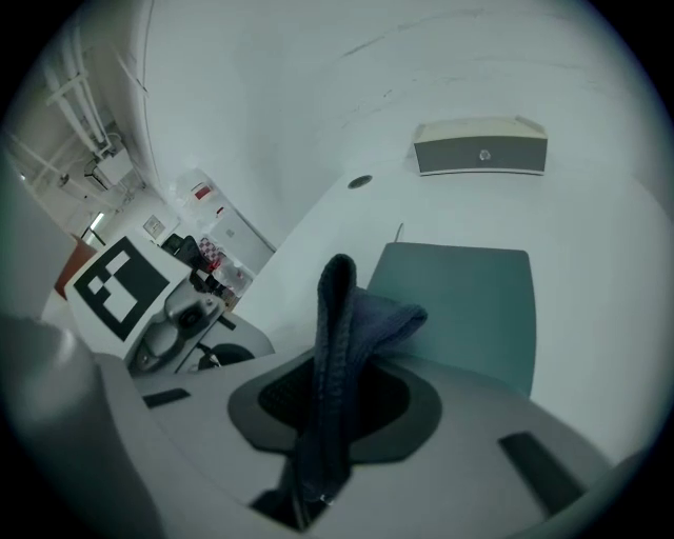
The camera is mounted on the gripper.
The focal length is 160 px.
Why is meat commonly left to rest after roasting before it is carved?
Resting allows the juices to redistribute, so that less liquid is lost when the meat is carved.
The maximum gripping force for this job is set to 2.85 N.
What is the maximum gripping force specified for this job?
The maximum gripping force specified is 2.85 N.
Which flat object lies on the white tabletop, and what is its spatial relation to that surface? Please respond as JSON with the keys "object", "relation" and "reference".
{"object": "green rectangular mat", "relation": "on", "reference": "white tabletop"}
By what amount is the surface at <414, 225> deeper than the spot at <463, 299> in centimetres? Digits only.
9.3
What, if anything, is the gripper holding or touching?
The gripper is holding a folded piece of dark blue cloth.
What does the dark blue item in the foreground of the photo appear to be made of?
Soft woven or knitted fabric
